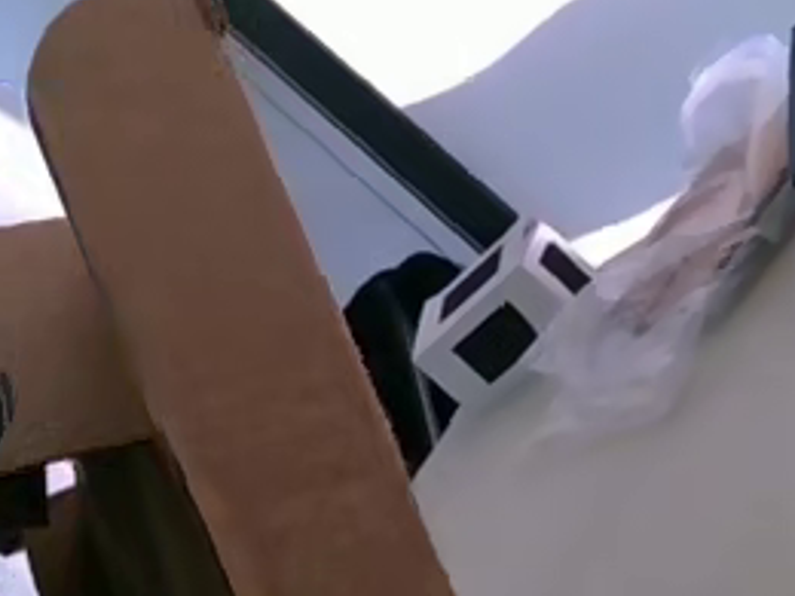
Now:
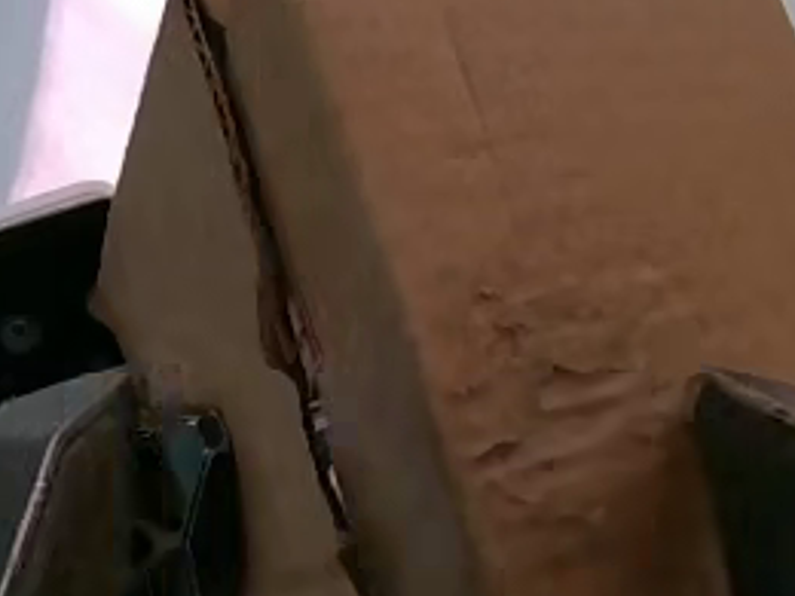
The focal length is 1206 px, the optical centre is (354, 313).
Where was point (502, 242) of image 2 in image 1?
moved
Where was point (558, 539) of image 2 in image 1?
moved
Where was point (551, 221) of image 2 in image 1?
moved
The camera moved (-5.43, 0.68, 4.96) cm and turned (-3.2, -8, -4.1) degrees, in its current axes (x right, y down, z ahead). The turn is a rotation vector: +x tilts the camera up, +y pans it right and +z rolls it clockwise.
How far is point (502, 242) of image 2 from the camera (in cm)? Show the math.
Same point in image 1: it moved, so can't triangulate
Estimated depth ≈ 9.6 cm
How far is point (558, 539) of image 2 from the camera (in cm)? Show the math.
Same point in image 1: it moved, so can't triangulate
Estimated depth ≈ 9.0 cm
